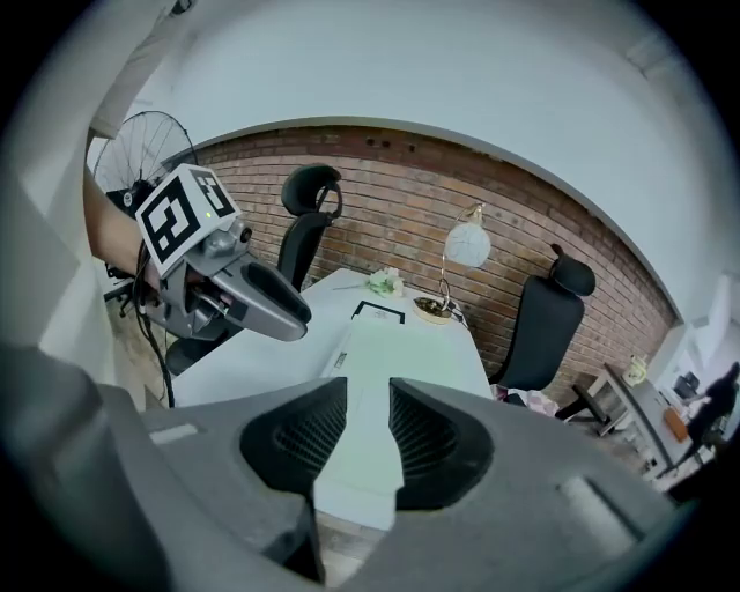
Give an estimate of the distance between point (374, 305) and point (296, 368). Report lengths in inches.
Roughly 12.8 inches.
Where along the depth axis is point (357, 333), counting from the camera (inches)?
Roughly 14.5 inches.
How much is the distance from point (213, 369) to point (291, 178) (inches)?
Roughly 18.5 inches.
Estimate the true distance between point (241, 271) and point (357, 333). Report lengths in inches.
Roughly 10.5 inches.
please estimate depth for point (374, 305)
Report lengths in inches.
Roughly 22.6 inches.
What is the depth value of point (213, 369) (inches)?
Roughly 9.7 inches.
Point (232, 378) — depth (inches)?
Roughly 9.8 inches.
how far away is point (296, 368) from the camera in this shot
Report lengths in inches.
Roughly 12.3 inches.
